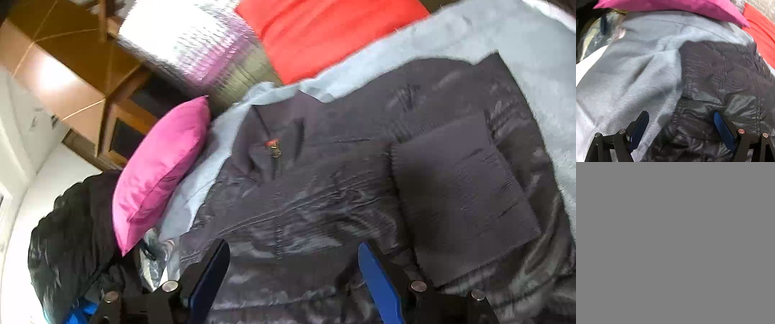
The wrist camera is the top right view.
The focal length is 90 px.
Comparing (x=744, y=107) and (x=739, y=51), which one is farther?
(x=739, y=51)

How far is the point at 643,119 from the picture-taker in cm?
9.4

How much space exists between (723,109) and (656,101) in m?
0.096

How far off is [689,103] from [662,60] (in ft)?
0.356

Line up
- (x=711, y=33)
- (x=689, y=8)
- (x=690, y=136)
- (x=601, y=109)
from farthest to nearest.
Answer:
1. (x=711, y=33)
2. (x=689, y=8)
3. (x=601, y=109)
4. (x=690, y=136)

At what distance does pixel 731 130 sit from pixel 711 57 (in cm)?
13.2

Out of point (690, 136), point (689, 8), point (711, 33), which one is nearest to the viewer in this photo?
point (690, 136)

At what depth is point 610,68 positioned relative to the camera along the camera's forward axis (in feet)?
0.553

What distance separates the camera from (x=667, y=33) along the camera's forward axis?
229 millimetres

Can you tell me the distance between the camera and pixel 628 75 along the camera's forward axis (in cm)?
15.9

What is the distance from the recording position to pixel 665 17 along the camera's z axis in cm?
21.5

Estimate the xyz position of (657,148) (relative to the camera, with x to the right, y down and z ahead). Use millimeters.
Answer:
(-23, 78, 90)

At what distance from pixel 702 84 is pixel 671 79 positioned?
55mm

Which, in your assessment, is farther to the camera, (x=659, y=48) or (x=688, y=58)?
(x=659, y=48)

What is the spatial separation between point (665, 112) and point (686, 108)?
31 mm

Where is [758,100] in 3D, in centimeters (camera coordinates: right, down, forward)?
(13.2, 3.0, 10.5)

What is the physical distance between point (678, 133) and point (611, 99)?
0.117 m

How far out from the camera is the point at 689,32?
0.214 meters

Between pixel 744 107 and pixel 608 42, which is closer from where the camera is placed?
pixel 744 107

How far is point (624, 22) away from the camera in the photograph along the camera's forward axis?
0.214 metres

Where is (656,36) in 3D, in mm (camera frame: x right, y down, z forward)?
(-55, -124, 242)

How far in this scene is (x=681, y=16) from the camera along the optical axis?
0.213 metres

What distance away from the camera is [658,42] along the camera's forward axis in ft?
0.763
